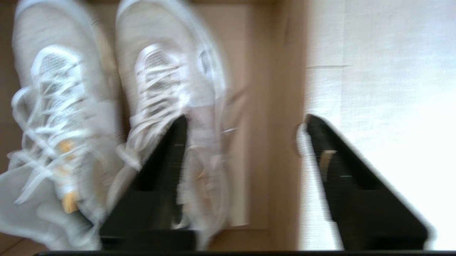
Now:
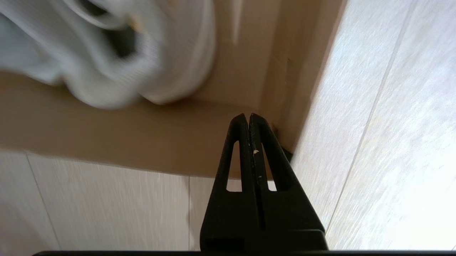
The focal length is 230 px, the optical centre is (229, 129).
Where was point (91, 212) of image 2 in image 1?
out of view
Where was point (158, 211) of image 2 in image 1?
out of view
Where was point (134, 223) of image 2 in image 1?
out of view
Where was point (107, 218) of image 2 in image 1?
out of view
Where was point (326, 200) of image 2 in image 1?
out of view
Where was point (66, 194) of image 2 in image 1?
out of view
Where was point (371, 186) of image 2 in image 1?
out of view
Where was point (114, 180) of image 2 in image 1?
out of view
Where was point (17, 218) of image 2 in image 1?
out of view
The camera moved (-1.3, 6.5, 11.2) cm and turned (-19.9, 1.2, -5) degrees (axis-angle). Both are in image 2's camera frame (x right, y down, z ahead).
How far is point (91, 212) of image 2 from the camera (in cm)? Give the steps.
Match in image 1: out of view, so can't triangulate
Depth by eye ≈ 34.0 cm
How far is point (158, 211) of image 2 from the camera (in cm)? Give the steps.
Match in image 1: out of view, so can't triangulate
Depth by eye ≈ 33.7 cm
